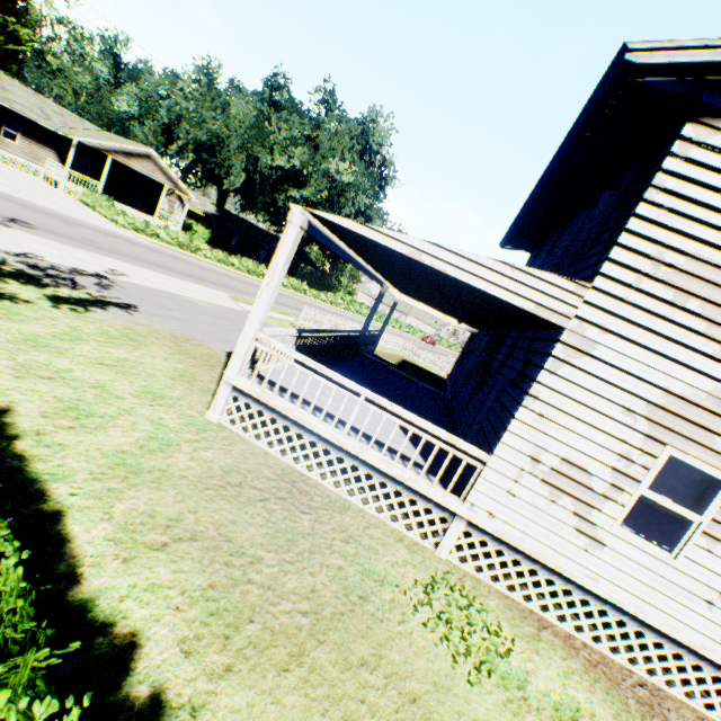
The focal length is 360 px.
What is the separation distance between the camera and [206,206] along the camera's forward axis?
5191cm

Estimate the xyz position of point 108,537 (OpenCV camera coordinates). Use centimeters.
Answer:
(-274, 193, 392)

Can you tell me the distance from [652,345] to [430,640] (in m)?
5.23

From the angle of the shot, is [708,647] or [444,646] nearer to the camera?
[444,646]

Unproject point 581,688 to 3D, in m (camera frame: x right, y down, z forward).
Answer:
(3.07, 4.55, 5.00)

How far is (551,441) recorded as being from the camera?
584 centimetres

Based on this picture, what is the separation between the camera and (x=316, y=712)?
3.27 m

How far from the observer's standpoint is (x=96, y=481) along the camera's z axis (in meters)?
4.54

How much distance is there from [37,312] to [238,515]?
7083 millimetres

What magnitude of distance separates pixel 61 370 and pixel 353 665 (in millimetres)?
6638

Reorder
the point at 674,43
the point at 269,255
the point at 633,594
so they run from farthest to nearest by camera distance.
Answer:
the point at 269,255 > the point at 633,594 > the point at 674,43

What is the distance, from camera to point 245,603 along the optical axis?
155 inches

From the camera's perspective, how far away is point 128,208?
110 ft

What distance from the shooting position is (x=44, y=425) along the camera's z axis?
198 inches

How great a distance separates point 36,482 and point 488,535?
652 centimetres

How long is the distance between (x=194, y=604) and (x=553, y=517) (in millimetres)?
5362

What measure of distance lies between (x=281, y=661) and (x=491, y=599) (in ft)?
12.8

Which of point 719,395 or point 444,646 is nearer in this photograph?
point 444,646

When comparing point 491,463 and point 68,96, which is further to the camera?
point 68,96

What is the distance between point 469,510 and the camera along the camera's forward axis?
6.21 m

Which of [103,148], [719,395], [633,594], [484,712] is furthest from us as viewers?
[103,148]

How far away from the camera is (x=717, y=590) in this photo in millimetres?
5480

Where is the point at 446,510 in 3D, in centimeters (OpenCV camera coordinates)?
(153, 267, 641)
